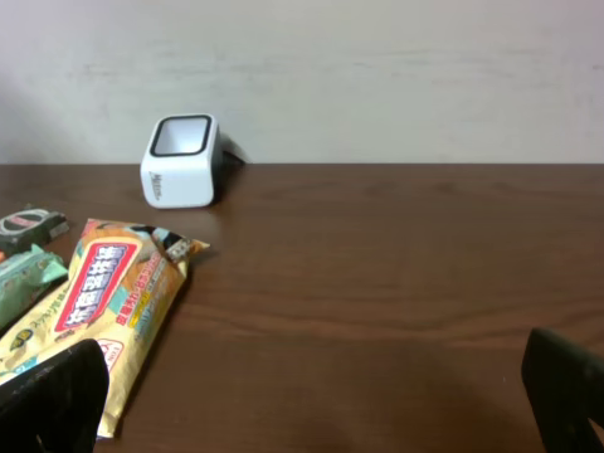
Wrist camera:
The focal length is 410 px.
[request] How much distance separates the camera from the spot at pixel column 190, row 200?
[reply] The spot at pixel column 190, row 200 sits about 0.513 metres away.
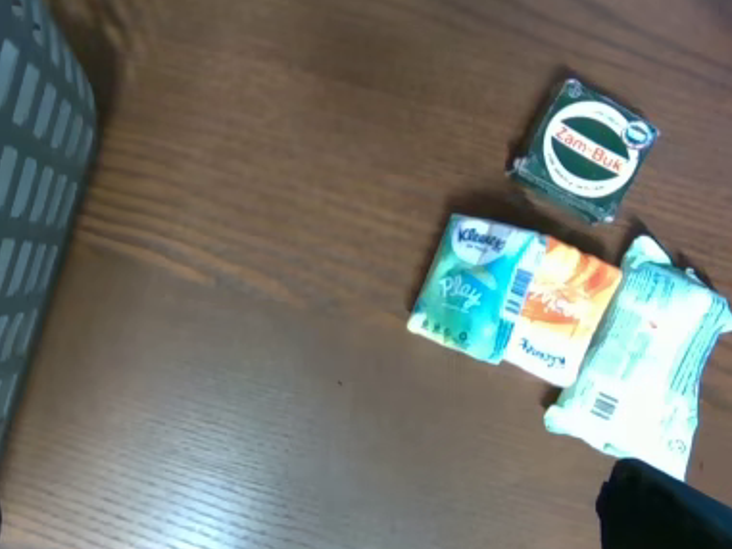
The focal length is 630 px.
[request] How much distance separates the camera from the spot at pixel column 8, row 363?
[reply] The spot at pixel column 8, row 363 sits about 0.314 metres away.
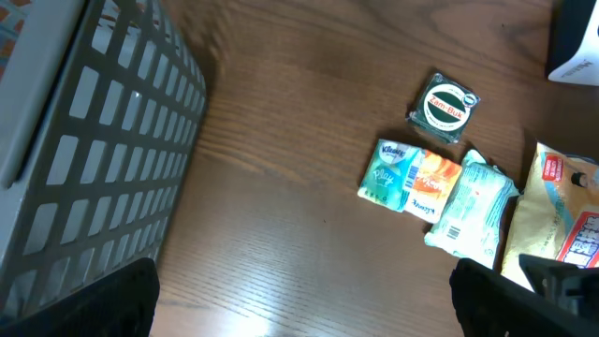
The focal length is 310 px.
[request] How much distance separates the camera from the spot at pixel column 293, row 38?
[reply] The spot at pixel column 293, row 38 sits about 0.390 metres away.
